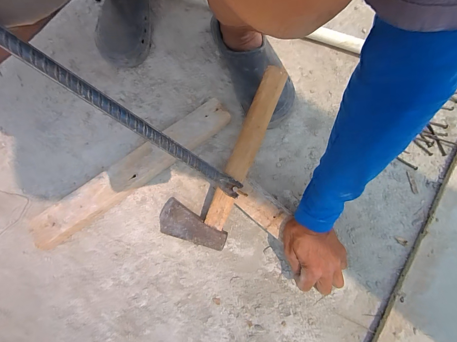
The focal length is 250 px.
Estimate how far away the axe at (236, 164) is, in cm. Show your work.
Edges: (286, 70), (162, 233)
Actual span ≈ 35.7 cm
Span in pixels = √((286 − 162)² + (233 − 70)²) = 205 px
Depth = focal length × actual span / span in pixels = 250 × 35.7 / 205 = 43.5 cm
